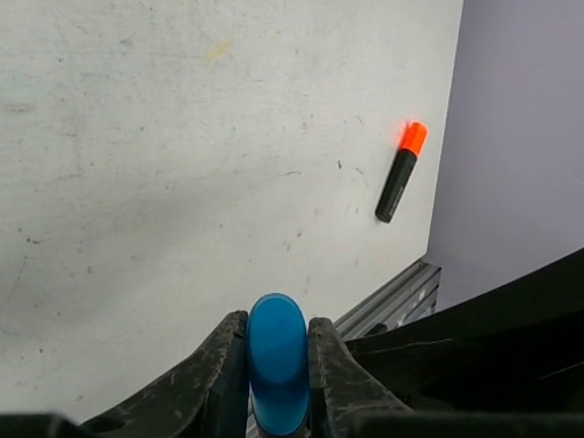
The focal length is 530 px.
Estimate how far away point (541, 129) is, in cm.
63.9
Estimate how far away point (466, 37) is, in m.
0.645
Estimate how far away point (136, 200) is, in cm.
26.4
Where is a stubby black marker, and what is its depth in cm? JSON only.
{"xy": [416, 133], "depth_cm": 53.9}
